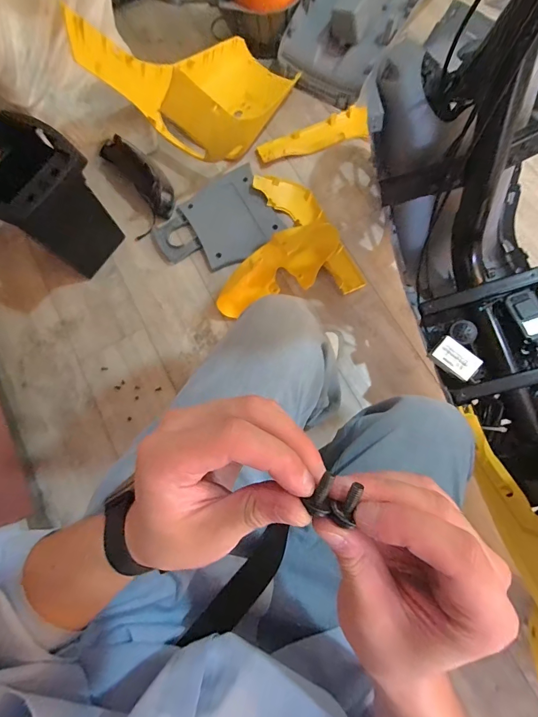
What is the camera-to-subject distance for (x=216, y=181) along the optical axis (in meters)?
1.061

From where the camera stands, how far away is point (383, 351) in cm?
94.1

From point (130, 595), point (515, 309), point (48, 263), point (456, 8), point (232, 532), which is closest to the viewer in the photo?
point (232, 532)

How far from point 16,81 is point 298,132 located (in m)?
0.748

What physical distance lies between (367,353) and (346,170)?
1.854 ft

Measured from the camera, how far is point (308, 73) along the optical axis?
3.605 ft

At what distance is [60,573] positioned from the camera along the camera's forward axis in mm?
264

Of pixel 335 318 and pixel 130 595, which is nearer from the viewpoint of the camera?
pixel 130 595

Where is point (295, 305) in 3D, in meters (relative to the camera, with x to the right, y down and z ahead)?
(0.030, -0.061, 0.416)

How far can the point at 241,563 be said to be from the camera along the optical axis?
0.372 meters

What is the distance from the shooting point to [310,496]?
16.1 centimetres

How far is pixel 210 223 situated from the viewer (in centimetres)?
102.0

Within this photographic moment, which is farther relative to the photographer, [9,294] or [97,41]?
[9,294]

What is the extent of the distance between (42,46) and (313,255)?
34.34 inches

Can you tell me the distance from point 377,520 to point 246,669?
24.0 cm

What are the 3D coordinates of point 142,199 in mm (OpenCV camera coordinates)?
(-361, -455, 1032)

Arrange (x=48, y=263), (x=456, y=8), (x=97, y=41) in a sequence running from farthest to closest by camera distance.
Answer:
1. (x=456, y=8)
2. (x=48, y=263)
3. (x=97, y=41)

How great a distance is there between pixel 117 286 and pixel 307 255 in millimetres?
528

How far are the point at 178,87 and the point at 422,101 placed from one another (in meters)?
0.477

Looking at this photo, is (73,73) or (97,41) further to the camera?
(73,73)

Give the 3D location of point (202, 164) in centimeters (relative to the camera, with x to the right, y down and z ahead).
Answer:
(-20.9, -61.0, 113.6)

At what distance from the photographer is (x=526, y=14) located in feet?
1.386

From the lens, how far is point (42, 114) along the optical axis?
1.017 metres
